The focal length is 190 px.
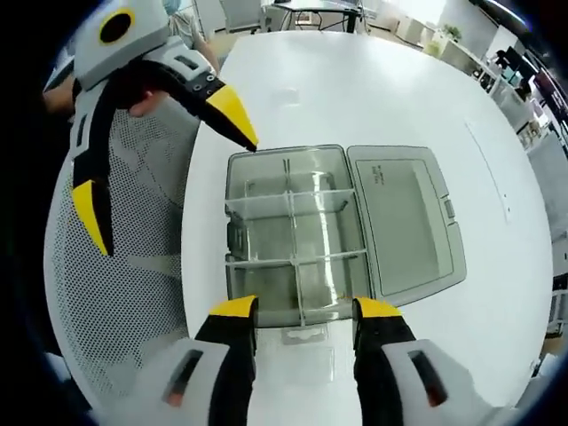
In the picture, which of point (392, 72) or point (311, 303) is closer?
point (311, 303)

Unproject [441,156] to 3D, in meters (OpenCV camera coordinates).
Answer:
(0.242, -0.100, 0.237)

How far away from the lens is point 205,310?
0.169 metres

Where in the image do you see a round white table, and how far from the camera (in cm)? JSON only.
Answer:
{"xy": [355, 80], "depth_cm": 29.3}

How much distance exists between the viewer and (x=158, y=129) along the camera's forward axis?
19.2cm

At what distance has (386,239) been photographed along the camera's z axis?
6.29 inches

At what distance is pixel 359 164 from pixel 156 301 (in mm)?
288

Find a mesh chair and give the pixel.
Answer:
(115, 266)

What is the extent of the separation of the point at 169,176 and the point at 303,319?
0.248 meters

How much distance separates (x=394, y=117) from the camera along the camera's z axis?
25.9 cm

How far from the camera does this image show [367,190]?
0.178 m

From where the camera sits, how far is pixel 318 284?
0.592 feet

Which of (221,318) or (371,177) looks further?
(371,177)

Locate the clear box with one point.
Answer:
(293, 235)

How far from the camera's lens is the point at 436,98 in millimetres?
300

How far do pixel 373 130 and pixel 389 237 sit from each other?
175 mm

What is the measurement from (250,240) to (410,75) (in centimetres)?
54.8

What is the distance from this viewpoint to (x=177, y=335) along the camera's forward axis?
164mm

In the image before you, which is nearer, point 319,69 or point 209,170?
point 209,170

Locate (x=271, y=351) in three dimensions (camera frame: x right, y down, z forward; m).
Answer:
(-0.029, 0.142, 0.156)
